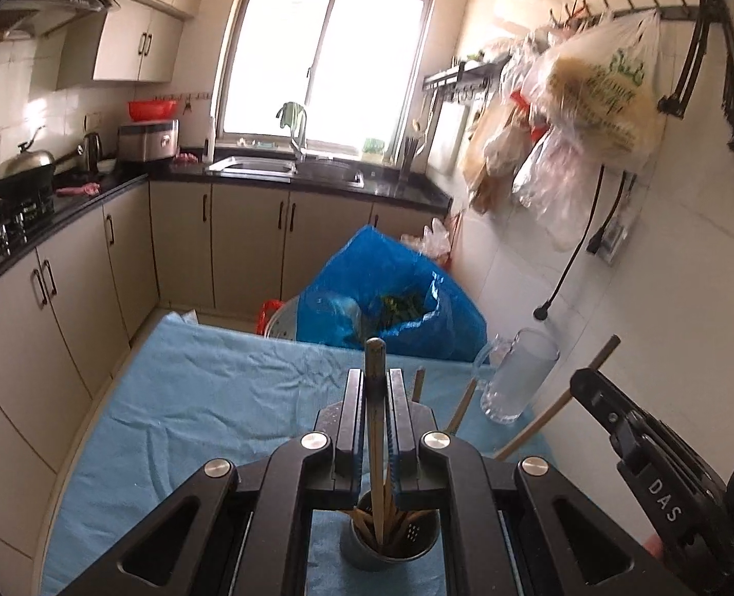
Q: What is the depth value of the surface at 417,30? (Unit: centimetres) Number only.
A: 135.6
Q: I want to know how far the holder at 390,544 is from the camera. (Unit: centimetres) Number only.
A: 21.6
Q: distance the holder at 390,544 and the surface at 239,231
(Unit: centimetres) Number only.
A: 138.7
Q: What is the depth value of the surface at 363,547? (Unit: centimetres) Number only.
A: 20.8
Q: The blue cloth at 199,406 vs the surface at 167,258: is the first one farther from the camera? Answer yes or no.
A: no
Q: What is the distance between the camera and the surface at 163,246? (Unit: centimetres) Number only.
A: 135.1
